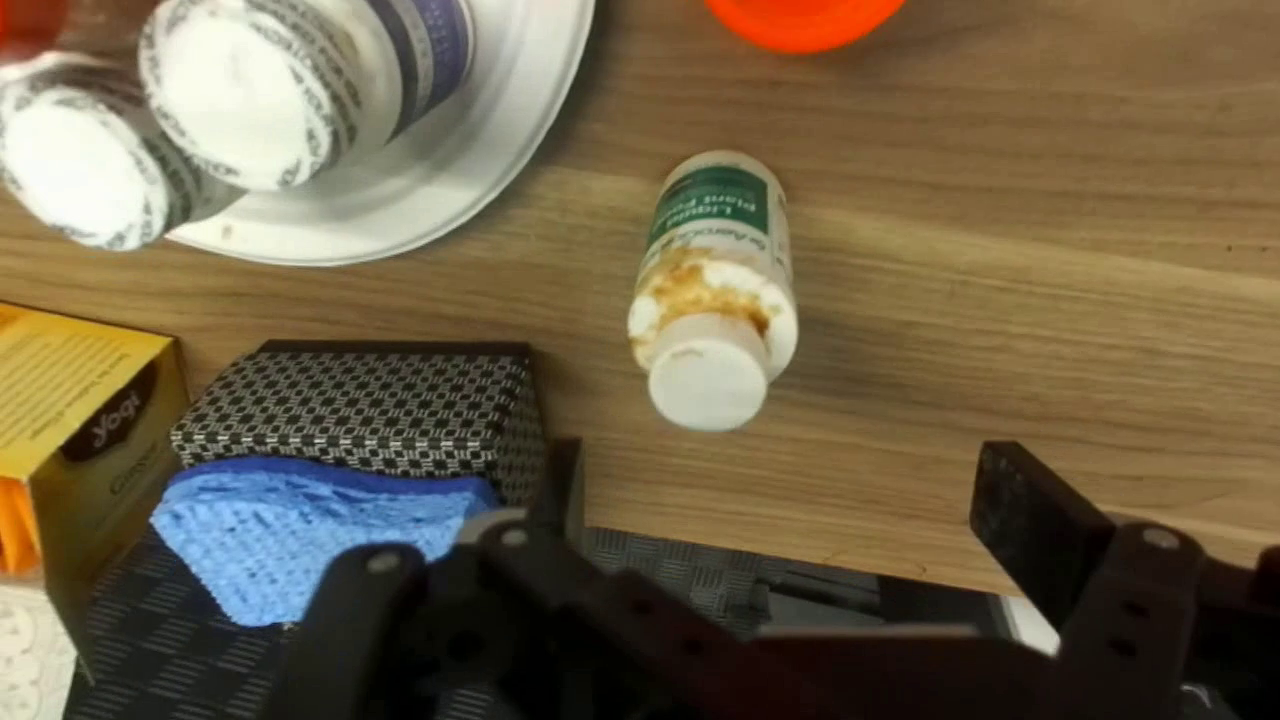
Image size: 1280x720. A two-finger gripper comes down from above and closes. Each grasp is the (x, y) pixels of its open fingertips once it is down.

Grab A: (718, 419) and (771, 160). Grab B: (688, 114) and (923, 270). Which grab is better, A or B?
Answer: A

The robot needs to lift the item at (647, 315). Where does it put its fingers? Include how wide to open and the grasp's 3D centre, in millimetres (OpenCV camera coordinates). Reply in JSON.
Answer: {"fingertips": [[591, 293], [841, 309]], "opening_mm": 63, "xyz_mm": [18, -16, 185]}

